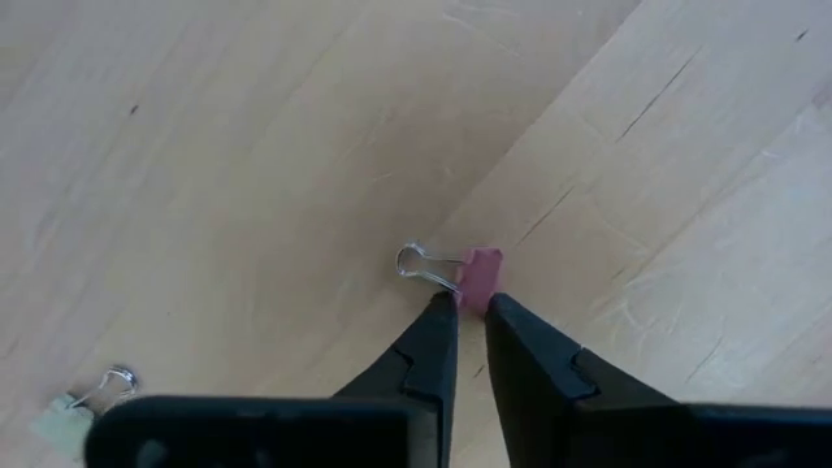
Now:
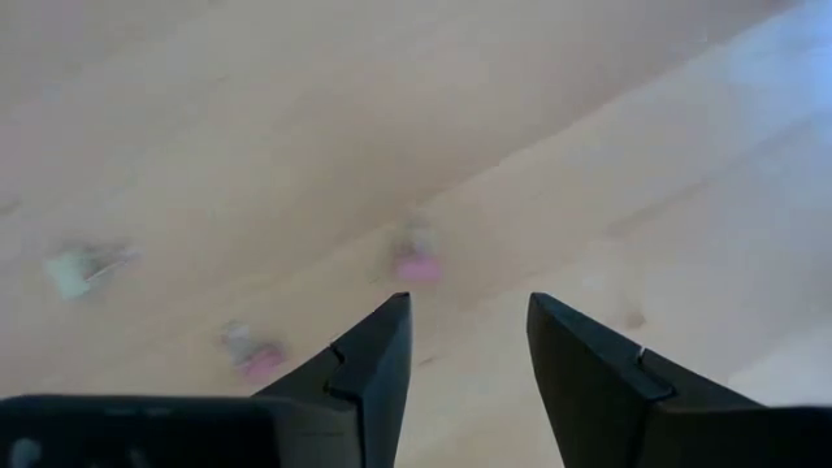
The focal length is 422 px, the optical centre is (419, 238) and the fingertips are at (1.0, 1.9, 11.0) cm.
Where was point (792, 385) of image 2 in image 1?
out of view
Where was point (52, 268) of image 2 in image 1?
[41, 430]
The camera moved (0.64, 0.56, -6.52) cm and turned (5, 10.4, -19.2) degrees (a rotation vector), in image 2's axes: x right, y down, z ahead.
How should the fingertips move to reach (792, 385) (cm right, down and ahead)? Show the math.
Same point in image 1: out of view, so can't triangulate
Depth ≈ 21.6 cm
Right of the camera ≈ 19.3 cm
Down from the camera ≈ 7.6 cm
Offset = (right, down, depth) − fingertips = (19.3, 7.6, 21.6) − (1.0, 1.9, 11.0) = (18.3, 5.7, 10.6) cm
Between the fingers? no
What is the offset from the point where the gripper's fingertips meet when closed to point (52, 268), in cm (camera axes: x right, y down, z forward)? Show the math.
Same point in image 1: (41, 430)
Lens distortion: small
Without the rotation = (41, 430) rotated by (-5, -10.4, 19.2) degrees = (-211, 337)
Parallax in x = -211 − 52 = -263 px
Pixels from centre = -211 − 419 = -630 px
Depth = (focal length × move right − pixels from centre × move ahead) ÷ parallax = (422 × 0.64 − (-630) × (-6.52)) ÷ (-263) = (270.08 − 4107.6) ÷ (-263) = -3837.52 ÷ (-263) = 14.6 cm
Right of the camera ≈ -12.9 cm
Down from the camera ≈ 1.1 cm
Offset = (right, down, depth) − fingertips = (-12.9, 1.1, 14.6) − (1.0, 1.9, 11.0) = (-13.9, -0.8, 3.6) cm
Between the fingers? no
